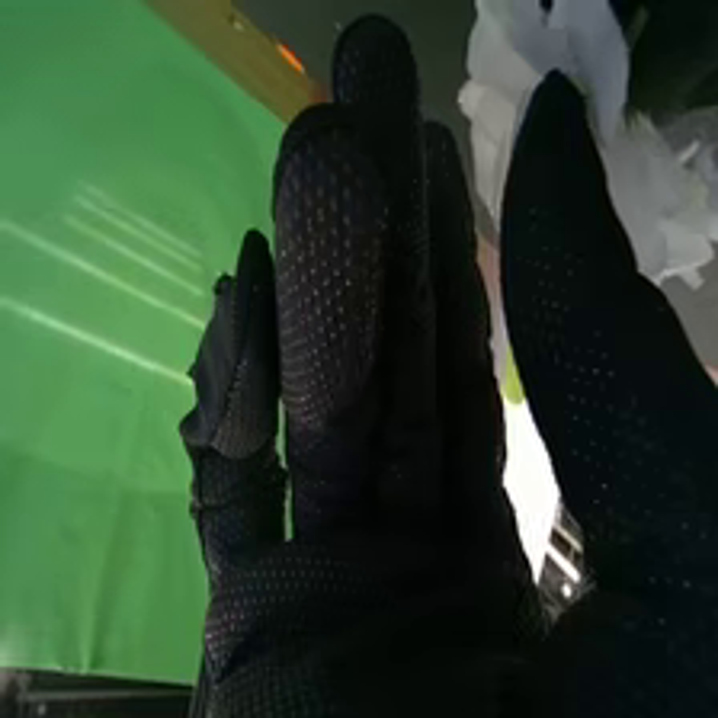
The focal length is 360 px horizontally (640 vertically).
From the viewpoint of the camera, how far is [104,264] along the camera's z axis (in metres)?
1.01

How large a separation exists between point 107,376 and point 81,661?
54.4cm

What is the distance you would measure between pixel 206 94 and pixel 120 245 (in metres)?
0.34

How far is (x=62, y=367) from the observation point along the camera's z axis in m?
1.01

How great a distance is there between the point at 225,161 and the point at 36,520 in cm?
81.0

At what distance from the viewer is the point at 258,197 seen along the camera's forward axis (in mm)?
1136

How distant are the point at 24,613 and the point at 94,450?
344mm

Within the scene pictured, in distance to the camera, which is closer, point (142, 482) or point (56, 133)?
point (56, 133)

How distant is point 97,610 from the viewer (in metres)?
1.15

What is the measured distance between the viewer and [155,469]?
3.759 ft

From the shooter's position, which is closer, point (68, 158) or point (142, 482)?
point (68, 158)

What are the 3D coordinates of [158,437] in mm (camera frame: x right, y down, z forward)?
(-642, 143, 1135)

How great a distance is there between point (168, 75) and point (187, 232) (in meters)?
0.24

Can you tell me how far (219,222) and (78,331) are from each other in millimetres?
422

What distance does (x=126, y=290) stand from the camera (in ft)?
3.40

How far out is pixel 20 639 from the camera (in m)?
1.08

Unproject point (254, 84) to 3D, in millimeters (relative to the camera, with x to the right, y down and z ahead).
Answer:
(-90, -129, 303)

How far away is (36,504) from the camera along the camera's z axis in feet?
3.43

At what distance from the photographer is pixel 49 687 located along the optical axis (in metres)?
2.24

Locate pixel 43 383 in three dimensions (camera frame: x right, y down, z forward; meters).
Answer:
(-0.892, 0.041, 1.003)
